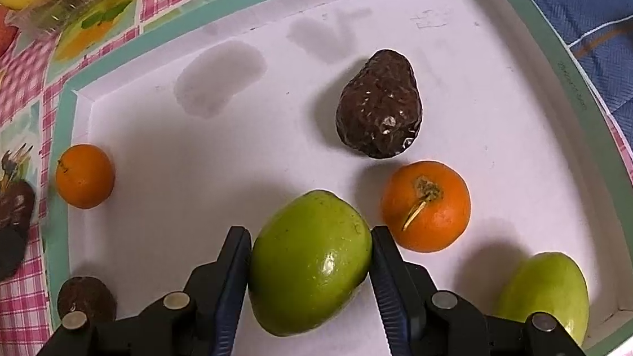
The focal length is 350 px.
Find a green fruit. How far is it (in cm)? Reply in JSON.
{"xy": [311, 251], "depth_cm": 9.4}
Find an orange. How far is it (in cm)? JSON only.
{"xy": [424, 206], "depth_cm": 11.6}
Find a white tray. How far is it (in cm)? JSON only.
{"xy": [215, 127], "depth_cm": 18.8}
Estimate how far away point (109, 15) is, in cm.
26.6
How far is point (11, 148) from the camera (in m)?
0.25
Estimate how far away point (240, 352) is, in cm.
14.1
